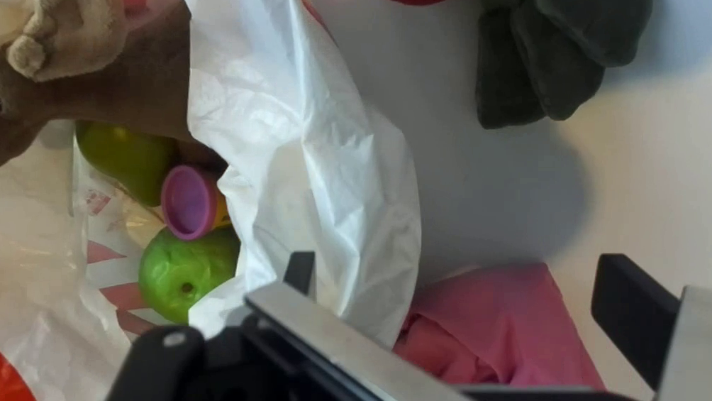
range to the brown plush moose at (102, 99) (mm)	270
the pink cloth at (505, 323) distance from viewpoint (mm)	358
more distant of pixel (711, 271) / the white plastic bag at (300, 125)	pixel (711, 271)
the bright green apple at (186, 273) depth from viewpoint (mm)	361
pixel (309, 196) observed depth (mm)	213
the purple-lidded yellow tub at (188, 203) camera depth (mm)	354
